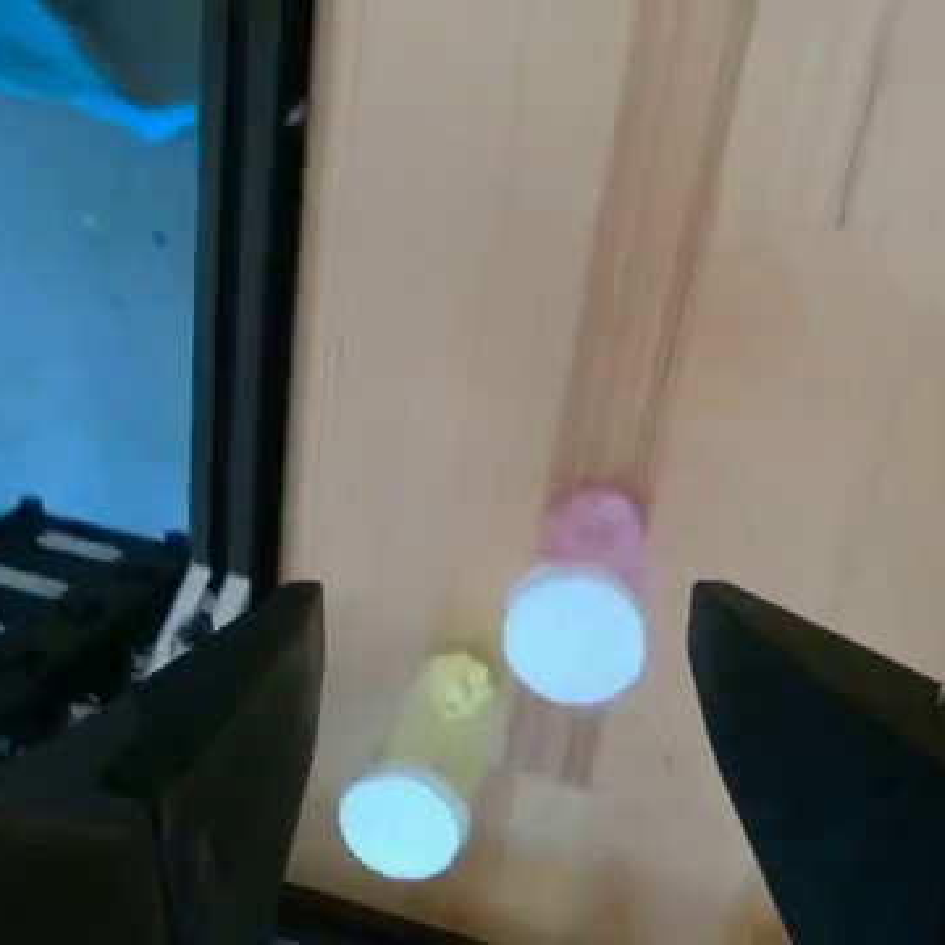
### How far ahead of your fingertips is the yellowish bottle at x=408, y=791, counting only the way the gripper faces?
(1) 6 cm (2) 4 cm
(2) 4 cm

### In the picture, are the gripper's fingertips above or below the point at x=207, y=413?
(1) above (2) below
(2) below

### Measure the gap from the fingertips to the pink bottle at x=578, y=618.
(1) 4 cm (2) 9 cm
(1) 4 cm

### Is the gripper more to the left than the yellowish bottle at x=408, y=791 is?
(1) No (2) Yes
(1) No

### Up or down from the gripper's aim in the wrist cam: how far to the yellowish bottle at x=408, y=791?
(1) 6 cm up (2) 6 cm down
(2) 6 cm down

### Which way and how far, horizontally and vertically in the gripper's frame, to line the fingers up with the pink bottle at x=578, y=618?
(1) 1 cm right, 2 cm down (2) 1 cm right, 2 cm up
(1) 1 cm right, 2 cm down

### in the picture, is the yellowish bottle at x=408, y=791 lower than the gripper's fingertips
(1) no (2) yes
(2) yes

